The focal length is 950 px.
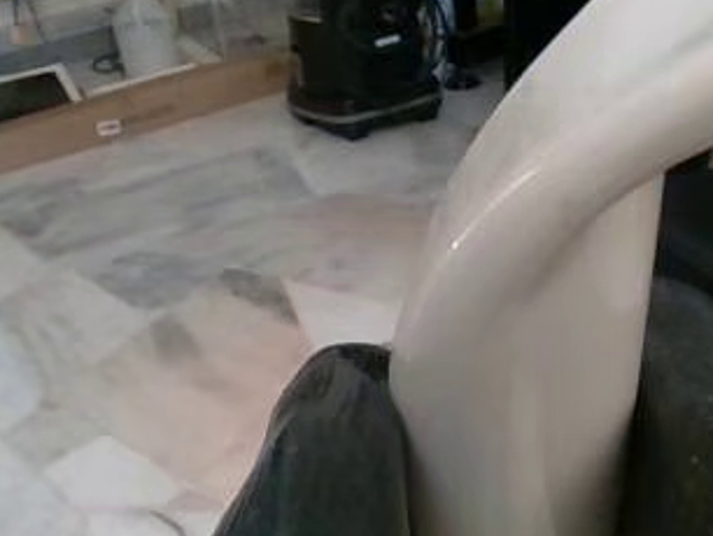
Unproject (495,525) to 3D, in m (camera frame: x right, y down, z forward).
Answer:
(0.012, 0.023, 0.080)

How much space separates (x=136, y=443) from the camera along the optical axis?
4.084ft

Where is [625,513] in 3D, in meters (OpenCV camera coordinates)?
(0.023, 0.021, 0.076)

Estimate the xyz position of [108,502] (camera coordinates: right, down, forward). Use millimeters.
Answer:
(-310, 294, 1154)

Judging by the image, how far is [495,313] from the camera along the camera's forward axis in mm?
69

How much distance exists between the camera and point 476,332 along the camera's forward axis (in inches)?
2.77

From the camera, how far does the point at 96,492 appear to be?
1.169 metres

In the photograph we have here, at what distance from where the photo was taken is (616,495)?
78mm

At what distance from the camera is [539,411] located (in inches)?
2.87

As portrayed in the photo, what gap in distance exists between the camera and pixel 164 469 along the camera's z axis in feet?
3.918

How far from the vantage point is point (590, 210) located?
64 mm

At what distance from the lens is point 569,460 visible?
0.076m
